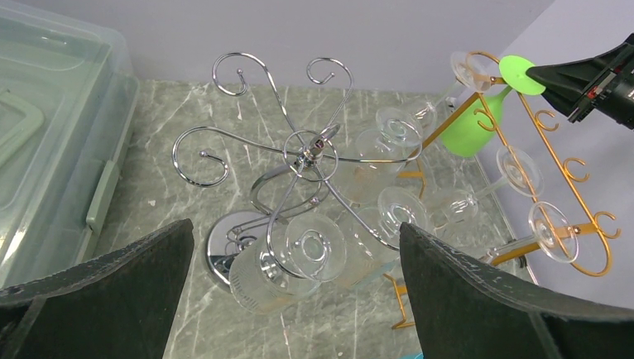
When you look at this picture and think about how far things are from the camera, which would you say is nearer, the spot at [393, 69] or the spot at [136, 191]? spot at [136, 191]
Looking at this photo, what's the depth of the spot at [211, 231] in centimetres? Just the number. 59.4
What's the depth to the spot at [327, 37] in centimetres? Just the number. 74.1
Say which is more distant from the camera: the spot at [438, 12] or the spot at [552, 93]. spot at [438, 12]
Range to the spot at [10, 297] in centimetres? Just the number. 6.9
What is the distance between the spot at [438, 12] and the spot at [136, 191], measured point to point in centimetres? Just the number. 68.6
